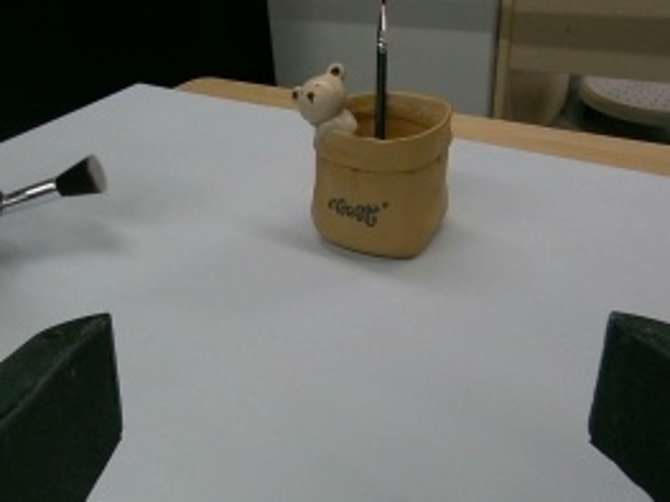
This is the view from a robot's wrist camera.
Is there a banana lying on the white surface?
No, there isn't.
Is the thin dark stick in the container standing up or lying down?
Standing upright
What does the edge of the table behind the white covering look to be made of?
Light-coloured wood
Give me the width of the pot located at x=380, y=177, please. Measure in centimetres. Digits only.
7.4
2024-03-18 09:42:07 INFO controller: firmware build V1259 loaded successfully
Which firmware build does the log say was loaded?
The log says firmware build V1259 was loaded.
